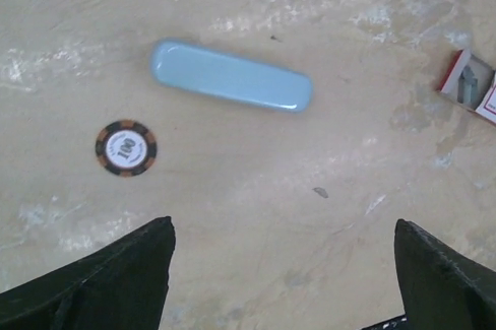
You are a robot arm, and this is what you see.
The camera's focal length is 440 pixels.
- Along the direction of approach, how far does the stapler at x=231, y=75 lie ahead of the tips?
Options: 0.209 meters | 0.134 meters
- 0.134 meters
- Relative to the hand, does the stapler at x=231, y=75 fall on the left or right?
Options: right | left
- left
